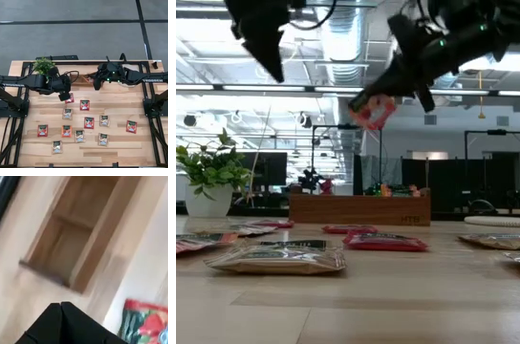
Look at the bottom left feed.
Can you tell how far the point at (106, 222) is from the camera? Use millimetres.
310 mm
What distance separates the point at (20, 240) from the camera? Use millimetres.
390 mm
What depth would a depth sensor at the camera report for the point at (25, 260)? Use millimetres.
316 mm
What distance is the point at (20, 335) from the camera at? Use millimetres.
348 mm
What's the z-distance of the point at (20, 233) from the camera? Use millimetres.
393 mm
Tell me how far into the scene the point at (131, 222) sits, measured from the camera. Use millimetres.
343 mm
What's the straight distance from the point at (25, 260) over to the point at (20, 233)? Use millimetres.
93 mm
